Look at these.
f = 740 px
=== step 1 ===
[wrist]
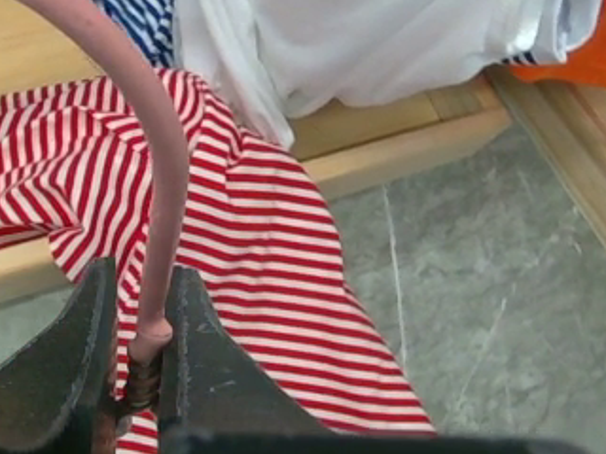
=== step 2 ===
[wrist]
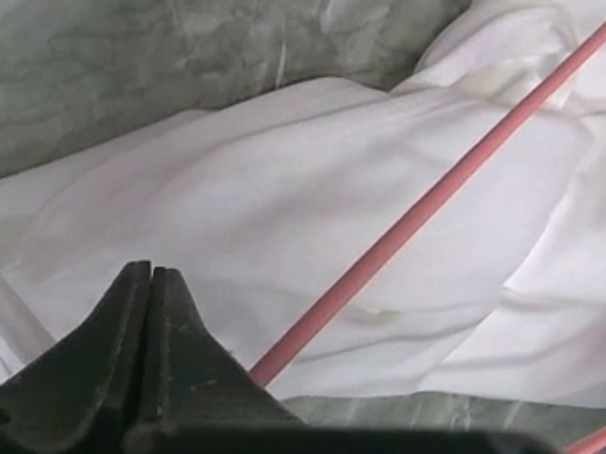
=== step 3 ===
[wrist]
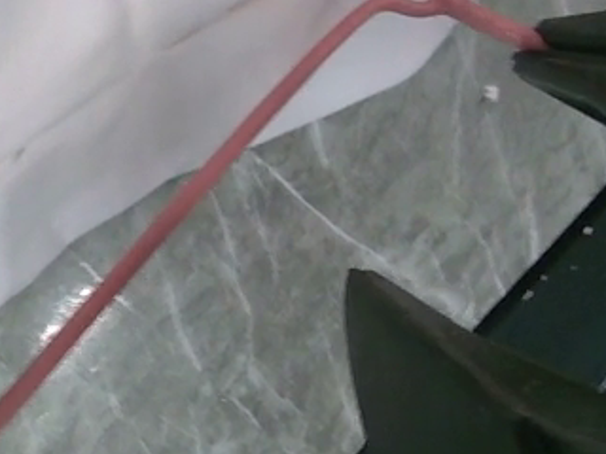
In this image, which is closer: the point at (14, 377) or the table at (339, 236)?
point at (14, 377)

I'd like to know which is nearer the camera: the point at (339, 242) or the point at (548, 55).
point at (548, 55)

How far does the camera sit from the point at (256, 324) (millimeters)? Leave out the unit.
310

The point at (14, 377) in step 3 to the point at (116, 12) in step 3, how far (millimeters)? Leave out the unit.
144

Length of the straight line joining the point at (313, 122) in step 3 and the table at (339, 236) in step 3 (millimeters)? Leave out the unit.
50

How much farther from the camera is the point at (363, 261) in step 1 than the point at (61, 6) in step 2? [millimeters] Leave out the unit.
357

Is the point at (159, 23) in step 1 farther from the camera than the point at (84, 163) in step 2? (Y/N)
Y.

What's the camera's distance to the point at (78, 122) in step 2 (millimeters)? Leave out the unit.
187

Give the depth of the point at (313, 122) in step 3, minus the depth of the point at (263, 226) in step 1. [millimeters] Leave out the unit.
-125

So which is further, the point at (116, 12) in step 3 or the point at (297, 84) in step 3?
point at (297, 84) in step 3

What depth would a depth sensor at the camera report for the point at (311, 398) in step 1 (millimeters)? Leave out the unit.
450

